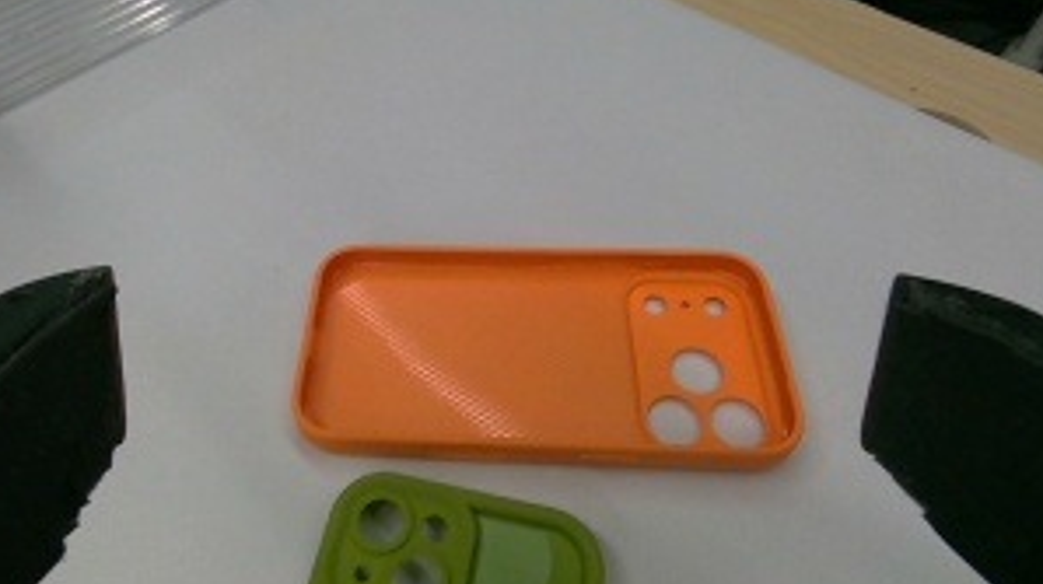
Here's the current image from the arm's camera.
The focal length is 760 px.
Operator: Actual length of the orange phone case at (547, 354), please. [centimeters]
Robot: Looks like 15.3 centimetres.
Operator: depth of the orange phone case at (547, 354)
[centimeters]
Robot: 24.9 centimetres, roughly.
